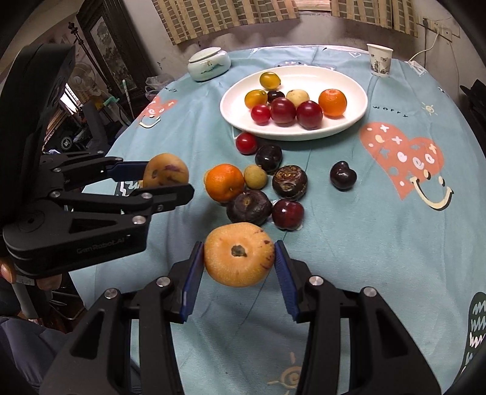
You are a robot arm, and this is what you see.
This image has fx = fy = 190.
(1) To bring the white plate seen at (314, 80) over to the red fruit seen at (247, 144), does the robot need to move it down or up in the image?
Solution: down
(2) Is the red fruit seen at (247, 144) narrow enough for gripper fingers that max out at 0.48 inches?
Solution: no
